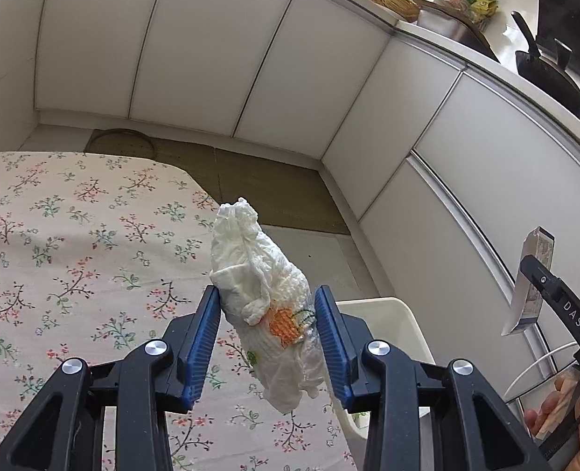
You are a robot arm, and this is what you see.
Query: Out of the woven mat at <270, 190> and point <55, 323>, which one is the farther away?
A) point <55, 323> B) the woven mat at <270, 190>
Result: B) the woven mat at <270, 190>
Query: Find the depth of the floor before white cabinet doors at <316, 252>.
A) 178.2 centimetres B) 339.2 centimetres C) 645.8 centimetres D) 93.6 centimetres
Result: D) 93.6 centimetres
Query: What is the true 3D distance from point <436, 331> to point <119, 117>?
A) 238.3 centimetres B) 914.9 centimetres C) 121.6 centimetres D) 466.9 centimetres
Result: C) 121.6 centimetres
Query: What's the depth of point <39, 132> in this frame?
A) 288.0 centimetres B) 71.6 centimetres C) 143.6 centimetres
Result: B) 71.6 centimetres
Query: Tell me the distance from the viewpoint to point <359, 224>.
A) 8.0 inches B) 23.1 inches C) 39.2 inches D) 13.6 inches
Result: C) 39.2 inches
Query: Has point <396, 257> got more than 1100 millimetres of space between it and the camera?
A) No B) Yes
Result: A) No
